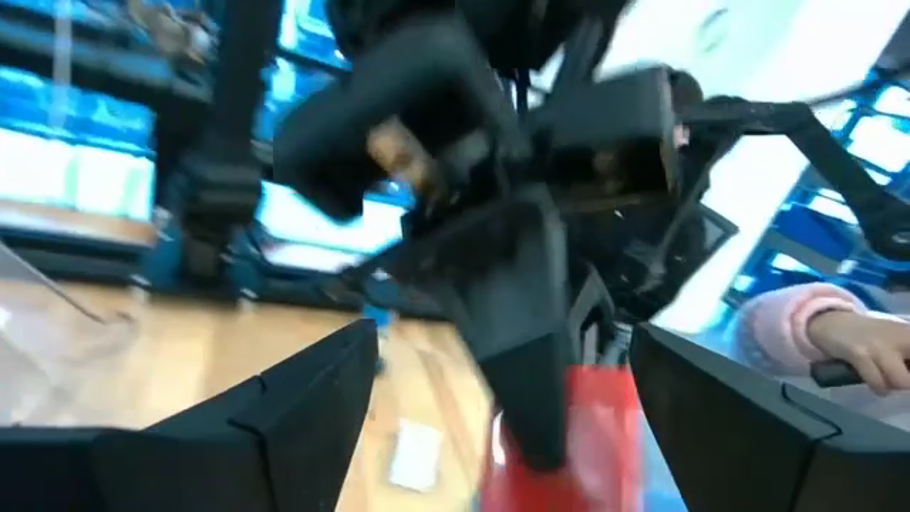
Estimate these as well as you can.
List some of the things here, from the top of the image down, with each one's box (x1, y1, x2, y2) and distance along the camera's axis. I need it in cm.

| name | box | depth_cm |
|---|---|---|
| clear plastic container | [0, 242, 136, 425] | 40.1 |
| white paper piece | [390, 418, 442, 492] | 41.5 |

